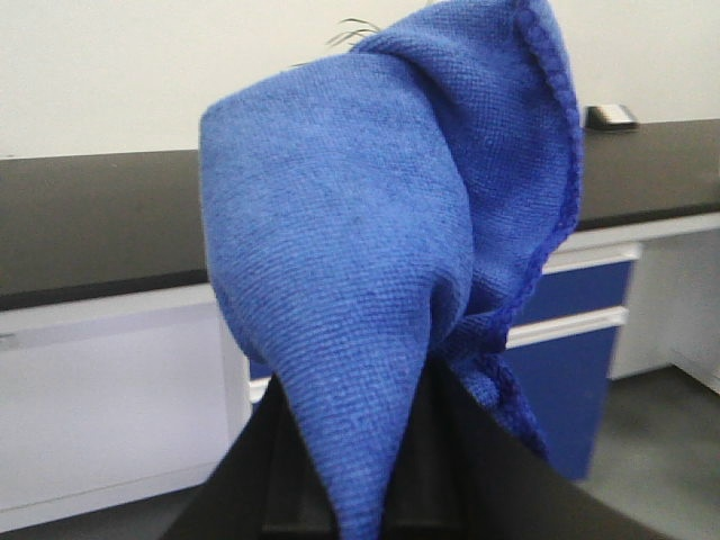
Is the point at (x=646, y=214) in excess of 43cm from the lens? Return a boolean.
Answer: true
Is the point at (x=587, y=266) in excess of 70cm from the lens? Return a boolean.
Answer: true
Is the point at (x=414, y=183) in excess of 6.5cm from the lens? Return a boolean.
Answer: true
Is the point at (x=575, y=405) in excess of 200cm from the lens? Return a boolean.
Answer: false
Is the point at (x=379, y=351) in excess of 19cm from the lens? Return a boolean.
Answer: false
Is the point at (x=176, y=376) in excess of 300cm from the lens? Return a boolean.
Answer: false
How far would I have to move to get from the point at (x=414, y=183) to the point at (x=379, y=351) in a straight line? Give it in cm.
Answer: 3.7
what depth is the point at (x=235, y=295) at
Give it in cm.
Answer: 9.8
